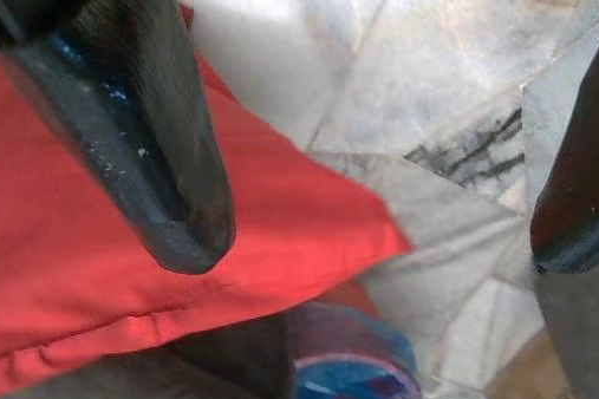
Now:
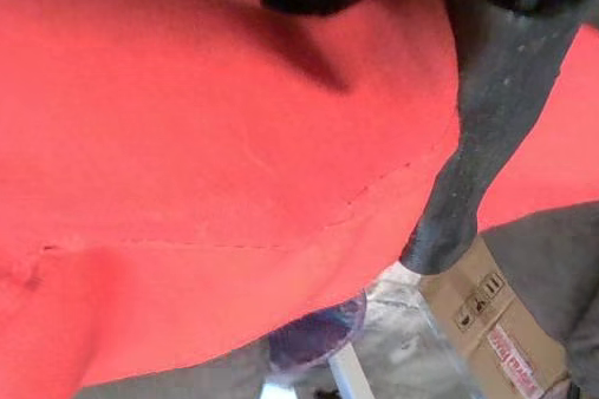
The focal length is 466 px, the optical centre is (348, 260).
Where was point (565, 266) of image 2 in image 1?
out of view
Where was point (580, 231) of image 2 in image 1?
out of view
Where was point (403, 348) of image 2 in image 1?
out of view
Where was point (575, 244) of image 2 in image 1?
out of view
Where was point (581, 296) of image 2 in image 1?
out of view
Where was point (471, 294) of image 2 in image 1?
out of view
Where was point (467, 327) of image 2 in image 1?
out of view
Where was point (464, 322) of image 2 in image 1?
out of view
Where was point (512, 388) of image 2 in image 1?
out of view
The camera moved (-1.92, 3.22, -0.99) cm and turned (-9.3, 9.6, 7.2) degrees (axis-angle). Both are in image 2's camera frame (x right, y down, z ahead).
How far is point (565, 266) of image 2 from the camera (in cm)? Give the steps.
Match in image 1: out of view, so can't triangulate
Depth ≈ 66.8 cm
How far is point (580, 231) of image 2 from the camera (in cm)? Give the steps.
Match in image 1: out of view, so can't triangulate
Depth ≈ 65.5 cm
